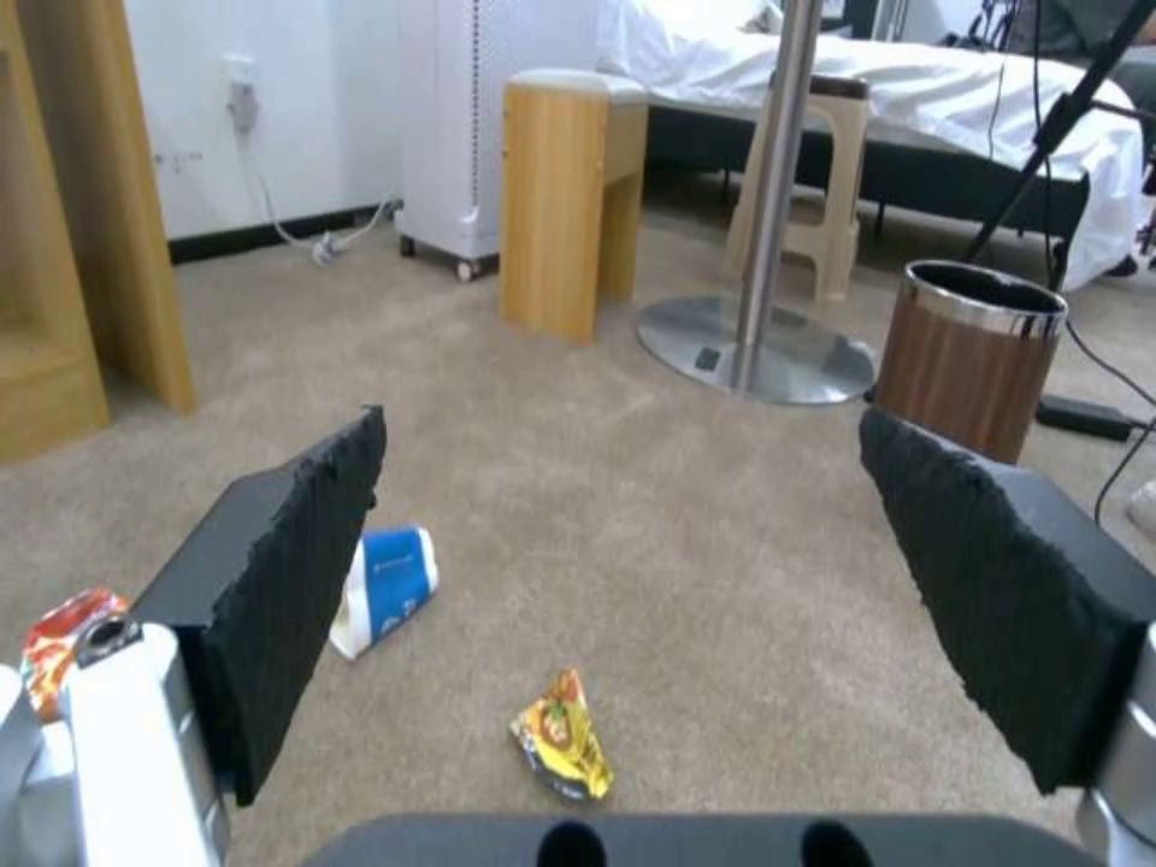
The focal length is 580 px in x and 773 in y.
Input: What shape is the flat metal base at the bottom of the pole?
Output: A round disc
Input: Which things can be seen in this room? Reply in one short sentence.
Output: There are snack wrappers, a paper cup, a bin, stools, a metal pole and a bed on a carpeted floor.
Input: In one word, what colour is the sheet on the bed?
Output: White
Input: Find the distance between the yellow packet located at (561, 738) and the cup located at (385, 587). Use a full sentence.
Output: The distance from the yellow packet located at (561, 738) to the cup located at (385, 587) is 226 mm.
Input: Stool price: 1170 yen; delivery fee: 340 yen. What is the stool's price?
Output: 1170 yen
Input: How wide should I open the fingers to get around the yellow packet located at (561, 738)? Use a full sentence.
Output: Measured across, the yellow packet located at (561, 738) comes to 63 mm.
